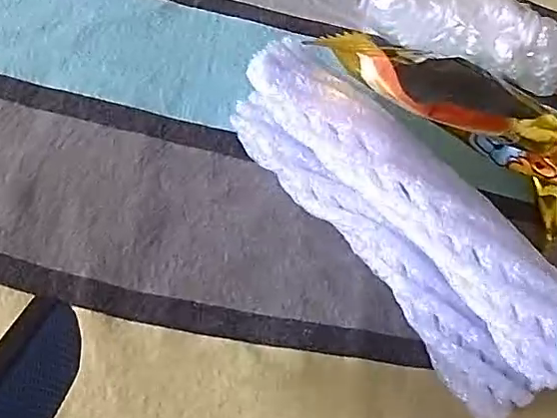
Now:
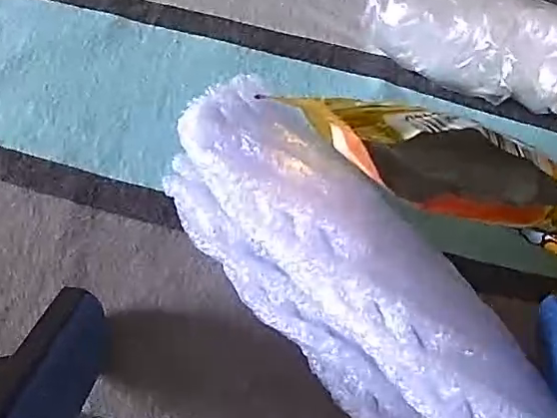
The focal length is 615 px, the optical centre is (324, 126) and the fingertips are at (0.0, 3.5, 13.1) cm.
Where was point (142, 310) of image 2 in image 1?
[208, 215]
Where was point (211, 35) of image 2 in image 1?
[242, 16]
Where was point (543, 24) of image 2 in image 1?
[497, 7]
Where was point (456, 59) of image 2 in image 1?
[432, 34]
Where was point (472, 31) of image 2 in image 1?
[444, 12]
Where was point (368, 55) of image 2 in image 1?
[364, 34]
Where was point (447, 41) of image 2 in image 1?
[426, 20]
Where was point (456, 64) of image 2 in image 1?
[432, 38]
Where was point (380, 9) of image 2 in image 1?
out of view
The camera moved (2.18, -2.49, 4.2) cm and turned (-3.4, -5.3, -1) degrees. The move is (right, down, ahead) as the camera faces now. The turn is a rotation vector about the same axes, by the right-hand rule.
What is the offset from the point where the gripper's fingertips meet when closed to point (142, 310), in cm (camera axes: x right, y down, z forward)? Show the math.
Match in image 1: (208, 215)
Lens distortion: too large to triangulate
Depth by eye ~ 11.9 cm
Right of the camera ~ -3.8 cm
Down from the camera ~ 3.8 cm
From the fingertips = (right, down, depth) - fingertips = (-3.8, 3.8, 11.9) - (0.0, 3.5, 13.1) = (-3.8, 0.3, -1.2) cm
Would closing now pinch that exact spot? maybe
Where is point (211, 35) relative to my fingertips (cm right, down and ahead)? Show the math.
Match in image 1: (242, 16)
Lens distortion: small
With the camera's turn undone = (242, 16) rotated by (3.4, 5.3, 1) degrees = (301, -22)
Parallax in x = 301 - 211 = 90 px
Pixels from centre = 301 - 324 = -23 px
Depth = (focal length * move right - pixels from centre * move ahead) / parallax = (615 * 2.18 - (-23) * 4.2) / 90 = (1340.7 - (-96.6)) / 90 = 1437.3 / 90 = 16.0 cm
Right of the camera = (x - centre x) * depth / focal length = (211 - 324) * 16.0 / 615 = -2.9 cm
Down from the camera = (y - centre y) * depth / focal length = (35 - 126) * 16.0 / 615 = -2.4 cm
From the fingertips = (right, down, depth) - fingertips = (-2.9, -2.4, 16.0) - (0.0, 3.5, 13.1) = (-2.9, -5.9, 2.9) cm
Would closing now pinch that exact spot? no
